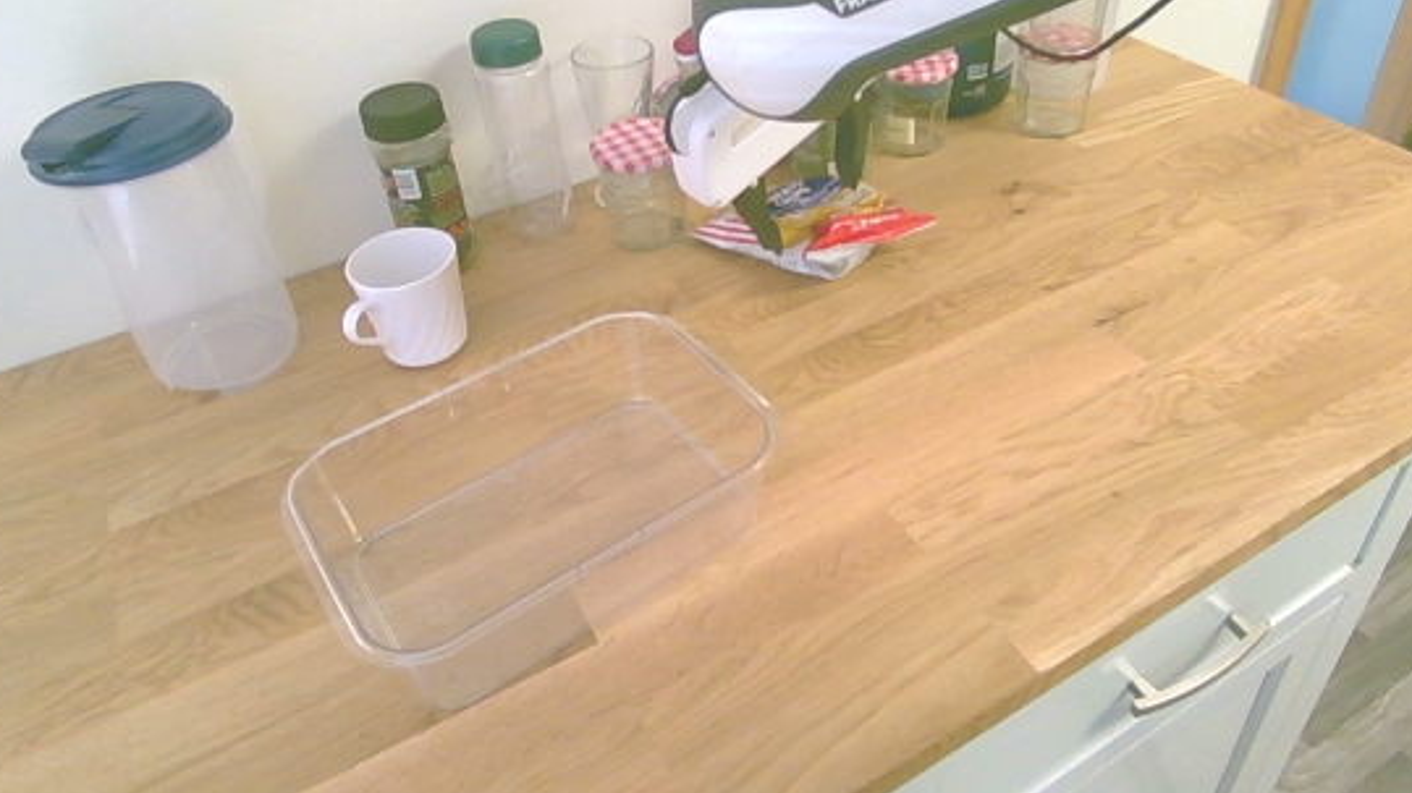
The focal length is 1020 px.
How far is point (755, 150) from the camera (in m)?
0.69
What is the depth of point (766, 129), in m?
0.69
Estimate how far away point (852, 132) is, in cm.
77.0
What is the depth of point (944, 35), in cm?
43.3
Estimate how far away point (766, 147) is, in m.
0.70
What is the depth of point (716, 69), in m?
0.51
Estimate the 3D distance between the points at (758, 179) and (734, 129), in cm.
6.1
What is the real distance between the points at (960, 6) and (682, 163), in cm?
28.4
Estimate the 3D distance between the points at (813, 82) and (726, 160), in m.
0.19
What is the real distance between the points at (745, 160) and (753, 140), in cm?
1.5
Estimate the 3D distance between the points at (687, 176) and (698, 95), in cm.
5.8
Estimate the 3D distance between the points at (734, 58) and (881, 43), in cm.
7.8
